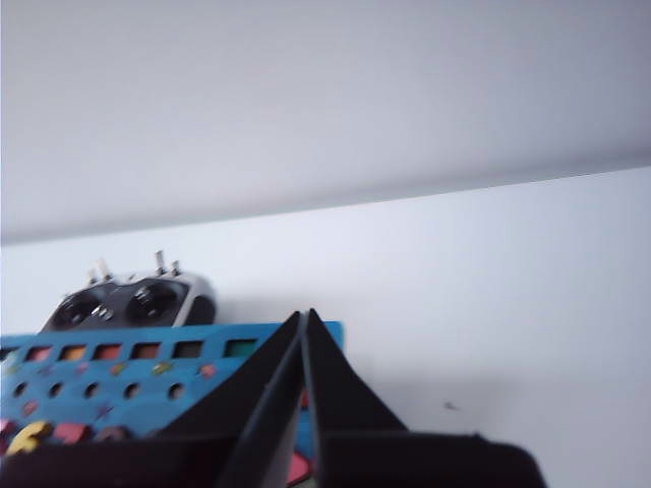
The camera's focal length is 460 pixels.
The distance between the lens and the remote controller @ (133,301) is 16.8 in.
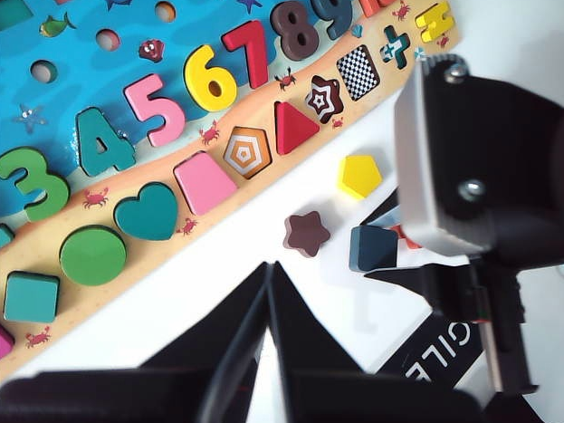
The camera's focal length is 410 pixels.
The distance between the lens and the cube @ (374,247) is 9.6 in.
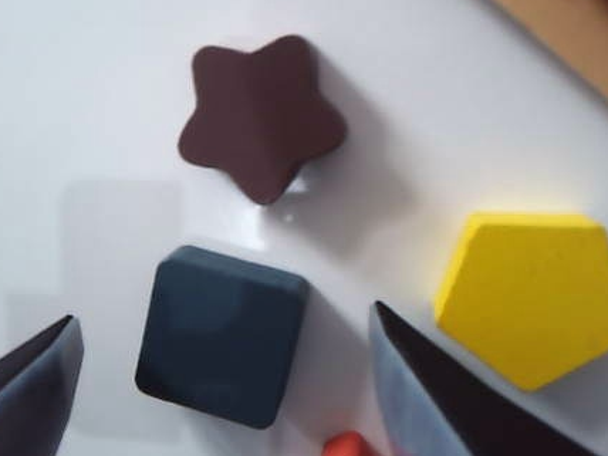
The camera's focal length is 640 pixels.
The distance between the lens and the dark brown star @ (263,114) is 5.1 in.
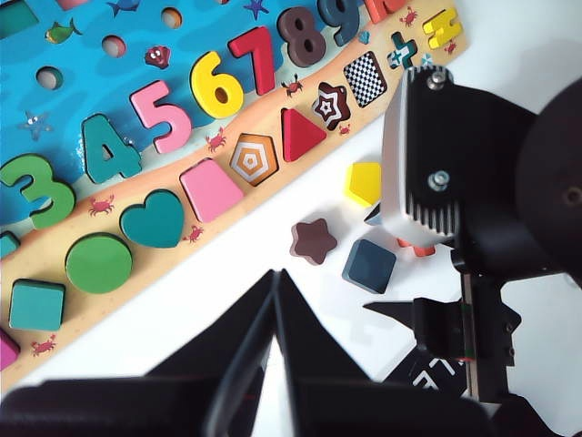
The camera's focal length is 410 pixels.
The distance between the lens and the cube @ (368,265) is 10.4 in.
